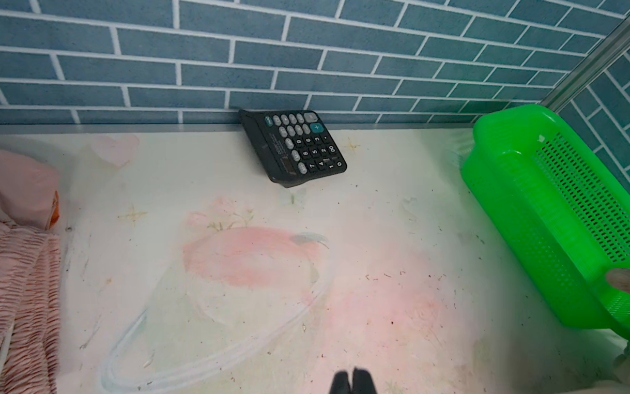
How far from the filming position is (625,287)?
37.9 cm

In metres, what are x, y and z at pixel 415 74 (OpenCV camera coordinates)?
(0.173, -0.195, 0.571)

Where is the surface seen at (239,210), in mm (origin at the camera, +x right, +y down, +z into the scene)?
(-96, 16, 470)

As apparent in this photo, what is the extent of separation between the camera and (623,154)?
63.1cm

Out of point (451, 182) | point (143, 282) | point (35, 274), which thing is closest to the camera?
point (35, 274)

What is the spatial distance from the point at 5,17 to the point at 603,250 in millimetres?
893

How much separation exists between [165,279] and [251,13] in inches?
11.57

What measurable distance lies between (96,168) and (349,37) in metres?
0.353

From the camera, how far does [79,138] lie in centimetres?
45.9

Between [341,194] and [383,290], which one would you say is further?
[341,194]

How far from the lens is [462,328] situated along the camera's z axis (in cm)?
48.0

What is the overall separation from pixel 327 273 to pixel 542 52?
566mm

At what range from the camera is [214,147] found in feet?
1.652

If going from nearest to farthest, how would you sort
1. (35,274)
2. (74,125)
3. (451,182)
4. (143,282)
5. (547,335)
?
(35,274) < (143,282) < (74,125) < (547,335) < (451,182)

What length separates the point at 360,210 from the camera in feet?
1.720

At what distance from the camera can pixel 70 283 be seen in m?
0.384

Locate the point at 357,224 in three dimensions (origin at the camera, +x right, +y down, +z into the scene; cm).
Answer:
(6.5, 3.8, 51.2)

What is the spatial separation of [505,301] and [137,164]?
561 mm

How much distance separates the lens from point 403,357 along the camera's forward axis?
438 millimetres

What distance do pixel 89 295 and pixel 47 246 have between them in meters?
0.061

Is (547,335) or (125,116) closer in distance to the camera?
(125,116)

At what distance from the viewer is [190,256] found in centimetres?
42.7

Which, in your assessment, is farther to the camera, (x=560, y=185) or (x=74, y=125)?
(x=560, y=185)
